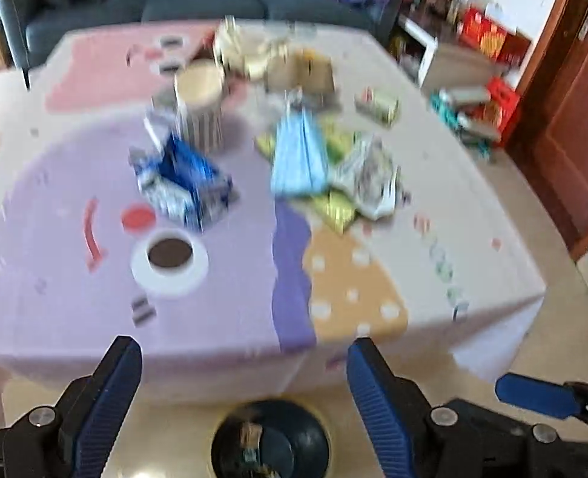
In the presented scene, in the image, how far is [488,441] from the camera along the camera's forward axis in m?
0.075

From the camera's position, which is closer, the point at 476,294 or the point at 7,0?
the point at 476,294

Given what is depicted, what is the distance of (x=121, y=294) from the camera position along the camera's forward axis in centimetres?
28.1

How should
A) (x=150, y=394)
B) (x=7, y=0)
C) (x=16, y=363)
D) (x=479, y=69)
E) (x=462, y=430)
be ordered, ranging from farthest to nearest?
1. (x=479, y=69)
2. (x=7, y=0)
3. (x=150, y=394)
4. (x=16, y=363)
5. (x=462, y=430)

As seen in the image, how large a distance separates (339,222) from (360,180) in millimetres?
48

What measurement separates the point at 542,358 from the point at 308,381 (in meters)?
1.222

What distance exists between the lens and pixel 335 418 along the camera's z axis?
87.8 cm

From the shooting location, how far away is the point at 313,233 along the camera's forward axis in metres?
0.357

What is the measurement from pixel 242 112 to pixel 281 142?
116 mm

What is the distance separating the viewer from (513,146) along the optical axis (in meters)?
2.016

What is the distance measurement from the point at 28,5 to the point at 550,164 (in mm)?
2960

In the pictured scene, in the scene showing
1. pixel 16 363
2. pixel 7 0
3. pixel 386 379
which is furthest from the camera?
pixel 7 0

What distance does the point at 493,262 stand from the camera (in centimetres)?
38.4

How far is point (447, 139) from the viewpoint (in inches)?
20.61

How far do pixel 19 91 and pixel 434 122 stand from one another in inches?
79.41

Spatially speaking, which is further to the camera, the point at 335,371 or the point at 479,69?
the point at 479,69

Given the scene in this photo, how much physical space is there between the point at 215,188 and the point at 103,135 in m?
0.189

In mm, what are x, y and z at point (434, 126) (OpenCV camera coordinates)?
(224, -174, 539)

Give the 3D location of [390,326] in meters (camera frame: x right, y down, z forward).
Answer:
(0.085, 0.075, 0.311)

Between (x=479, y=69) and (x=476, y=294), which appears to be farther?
(x=479, y=69)

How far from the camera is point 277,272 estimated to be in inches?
12.71

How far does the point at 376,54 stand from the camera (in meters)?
0.681

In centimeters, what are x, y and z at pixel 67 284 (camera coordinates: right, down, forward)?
(-19.2, 3.9, 27.5)
